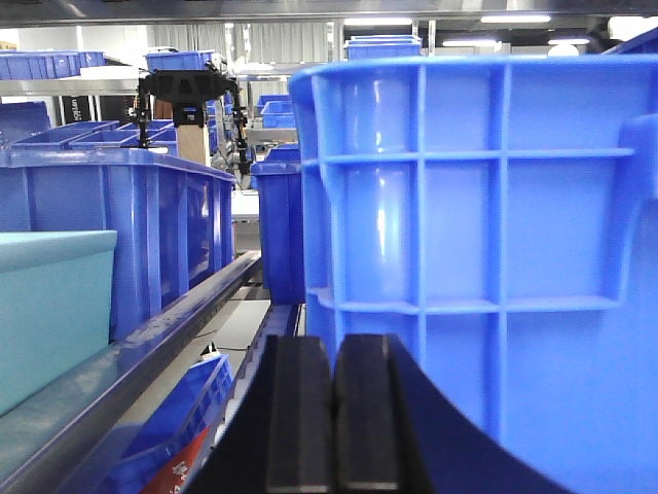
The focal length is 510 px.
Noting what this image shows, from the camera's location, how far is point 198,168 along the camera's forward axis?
1.997 ft

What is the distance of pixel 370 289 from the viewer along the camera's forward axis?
0.21 m

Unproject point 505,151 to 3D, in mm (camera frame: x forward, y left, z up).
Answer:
(191, -66, 29)

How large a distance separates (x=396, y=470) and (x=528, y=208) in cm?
15.2

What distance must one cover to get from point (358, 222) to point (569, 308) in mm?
89

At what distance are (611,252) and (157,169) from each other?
0.39 meters

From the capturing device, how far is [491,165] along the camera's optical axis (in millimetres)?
196

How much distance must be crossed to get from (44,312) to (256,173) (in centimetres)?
30.7

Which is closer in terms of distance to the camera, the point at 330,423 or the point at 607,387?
the point at 330,423

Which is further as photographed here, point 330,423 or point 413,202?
point 413,202

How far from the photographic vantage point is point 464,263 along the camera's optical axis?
0.20 m

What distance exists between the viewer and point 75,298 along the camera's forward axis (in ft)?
1.20

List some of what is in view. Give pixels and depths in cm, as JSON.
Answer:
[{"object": "dark ribbed crate", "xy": [483, 257], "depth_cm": 20.4}]

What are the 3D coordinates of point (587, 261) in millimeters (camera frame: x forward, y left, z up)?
(206, -104, -13)

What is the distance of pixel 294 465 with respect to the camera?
0.236 feet

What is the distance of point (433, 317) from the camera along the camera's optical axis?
0.685 feet

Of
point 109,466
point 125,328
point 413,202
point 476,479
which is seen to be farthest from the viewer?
point 125,328

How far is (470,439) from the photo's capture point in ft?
0.25
